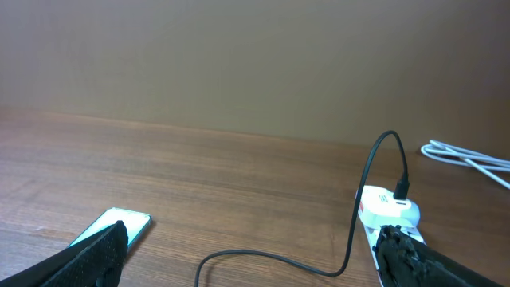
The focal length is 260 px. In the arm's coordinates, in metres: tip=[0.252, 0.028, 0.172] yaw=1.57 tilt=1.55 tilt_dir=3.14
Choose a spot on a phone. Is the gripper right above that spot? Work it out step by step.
Phone: at (135, 219)
Spot straight below the gripper: below the picture
Error right in the picture ≈ -0.146 m
Error up in the picture ≈ 0.197 m
Picture right, in the arm's axes = (cos(yaw), sin(yaw)) = (cos(1.57), sin(1.57)) = (0.001, 1.000)
Picture up, in the arm's axes = (-sin(yaw), cos(yaw)) = (-1.000, 0.001)
Move = error right × picture right + error up × picture up = -0.146 × (0.001, 1.000) + 0.197 × (-1.000, 0.001) = (-0.197, -0.146) m
Goal = tip + move = (0.252, 0.028) + (-0.197, -0.146) = (0.055, -0.118) m
Distance to move = √((-0.197)² + (-0.146)²) = 0.245 m
Lined up (within 0.02 m)? 0.245 ≥ 0.02, so no
